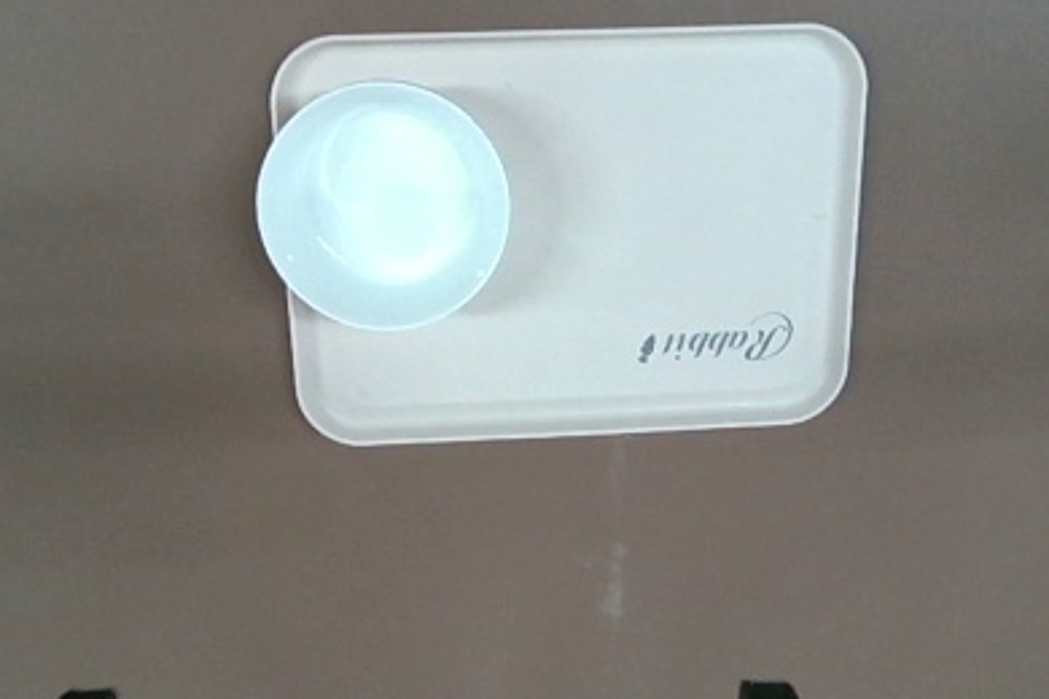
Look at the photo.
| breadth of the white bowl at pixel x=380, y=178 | 11.9cm |
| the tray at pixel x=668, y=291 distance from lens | 57.2cm |
